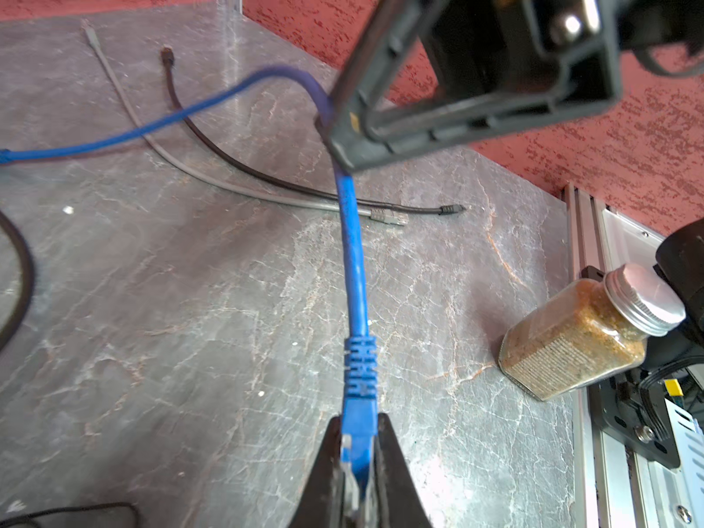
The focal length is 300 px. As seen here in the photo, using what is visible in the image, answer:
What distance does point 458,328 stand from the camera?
270mm

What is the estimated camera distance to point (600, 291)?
0.646ft

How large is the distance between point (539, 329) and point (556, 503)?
11.1 centimetres

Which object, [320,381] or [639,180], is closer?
[320,381]

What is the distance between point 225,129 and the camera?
0.346 metres

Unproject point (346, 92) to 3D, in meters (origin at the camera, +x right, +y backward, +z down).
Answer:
(-0.001, -0.086, -0.047)

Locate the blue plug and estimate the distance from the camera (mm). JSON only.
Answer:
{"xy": [360, 388], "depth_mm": 77}

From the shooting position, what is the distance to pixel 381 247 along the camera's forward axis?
0.304 m

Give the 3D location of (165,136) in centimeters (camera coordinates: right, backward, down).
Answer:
(-19.3, -31.1, -12.4)

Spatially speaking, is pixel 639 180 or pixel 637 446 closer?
pixel 637 446

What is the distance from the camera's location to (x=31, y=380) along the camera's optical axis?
0.557 feet

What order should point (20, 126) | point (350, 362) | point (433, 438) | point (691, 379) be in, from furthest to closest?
1. point (691, 379)
2. point (20, 126)
3. point (433, 438)
4. point (350, 362)

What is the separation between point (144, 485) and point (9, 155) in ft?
0.867

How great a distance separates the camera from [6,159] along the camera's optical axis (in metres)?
0.241

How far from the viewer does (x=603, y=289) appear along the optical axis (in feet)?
0.642

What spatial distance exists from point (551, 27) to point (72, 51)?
496 millimetres

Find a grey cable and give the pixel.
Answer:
(213, 181)

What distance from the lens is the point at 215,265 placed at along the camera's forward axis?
0.791 ft

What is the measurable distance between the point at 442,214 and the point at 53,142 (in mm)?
391
